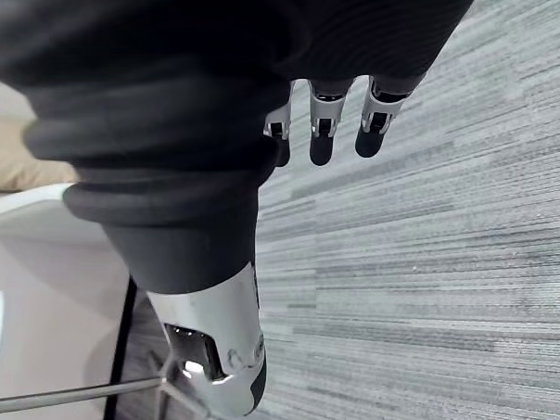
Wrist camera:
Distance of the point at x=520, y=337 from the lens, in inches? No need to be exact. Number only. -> 17
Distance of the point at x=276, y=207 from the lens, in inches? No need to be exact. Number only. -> 33
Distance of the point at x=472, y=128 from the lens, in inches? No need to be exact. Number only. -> 21
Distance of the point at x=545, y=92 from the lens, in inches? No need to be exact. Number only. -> 19
